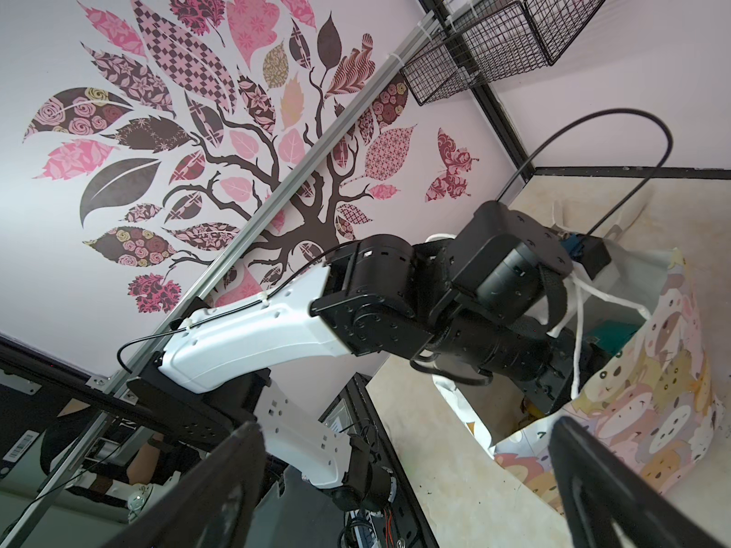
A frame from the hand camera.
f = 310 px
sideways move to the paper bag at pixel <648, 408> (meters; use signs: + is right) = 0.197
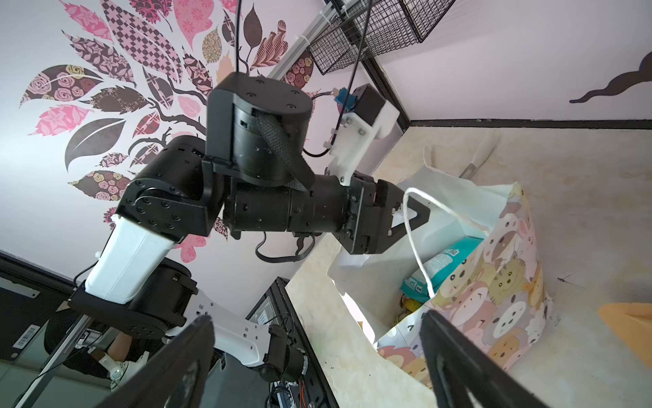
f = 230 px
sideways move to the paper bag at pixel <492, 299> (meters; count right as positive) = 0.187
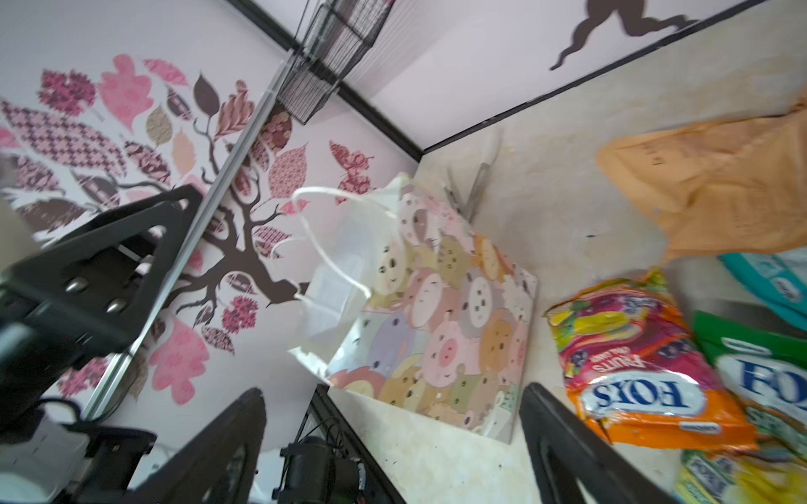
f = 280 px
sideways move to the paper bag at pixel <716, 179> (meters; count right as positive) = 0.289
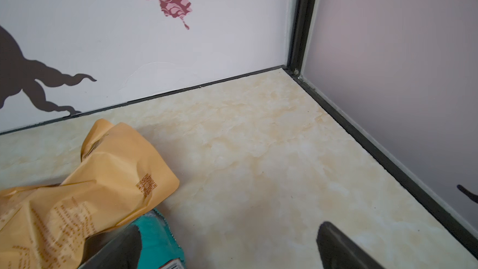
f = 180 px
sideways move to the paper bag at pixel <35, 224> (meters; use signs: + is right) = -0.182
